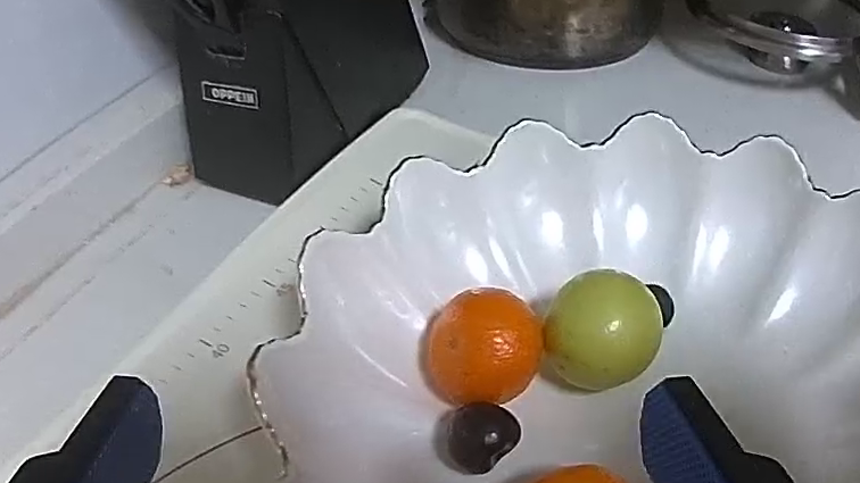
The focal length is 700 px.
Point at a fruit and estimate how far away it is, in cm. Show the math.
Location: (485, 343)
Opposite edges: (421, 348), (543, 348)
Apparent size = 543 − 421 = 122 px
True size ≈ 4.8 cm
Distance from the camera = focal length × true size ÷ apparent size = 700 × 4.8 ÷ 122 = 27.5 cm
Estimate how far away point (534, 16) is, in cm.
49.6
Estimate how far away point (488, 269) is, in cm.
31.3
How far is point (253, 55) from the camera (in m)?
0.368
